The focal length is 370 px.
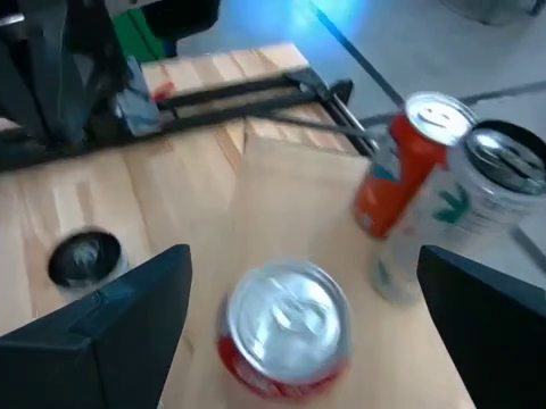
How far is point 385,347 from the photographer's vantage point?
28.1 centimetres

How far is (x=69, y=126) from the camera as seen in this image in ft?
0.423

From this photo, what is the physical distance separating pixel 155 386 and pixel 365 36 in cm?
277.4

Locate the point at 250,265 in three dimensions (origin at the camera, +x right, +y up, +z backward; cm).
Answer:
(-1.8, -5.1, -30.8)

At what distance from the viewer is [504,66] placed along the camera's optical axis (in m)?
2.462

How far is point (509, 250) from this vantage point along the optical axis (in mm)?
1575

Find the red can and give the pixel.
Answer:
(284, 324)

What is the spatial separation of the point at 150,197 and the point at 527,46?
10.498ft

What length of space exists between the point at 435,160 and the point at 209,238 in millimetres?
314

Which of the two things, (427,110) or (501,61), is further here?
(501,61)

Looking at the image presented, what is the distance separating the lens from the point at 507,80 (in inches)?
93.04

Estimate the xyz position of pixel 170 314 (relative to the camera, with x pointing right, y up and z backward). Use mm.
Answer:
(-24, -26, -88)

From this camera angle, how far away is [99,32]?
16.8 cm

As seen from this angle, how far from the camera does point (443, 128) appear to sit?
0.250 metres

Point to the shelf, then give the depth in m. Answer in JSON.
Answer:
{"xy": [294, 194], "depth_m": 0.358}

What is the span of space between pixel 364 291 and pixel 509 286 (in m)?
0.238

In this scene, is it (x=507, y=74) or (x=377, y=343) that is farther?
(x=507, y=74)

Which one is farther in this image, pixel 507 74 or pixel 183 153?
pixel 507 74

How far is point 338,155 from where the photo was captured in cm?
39.7
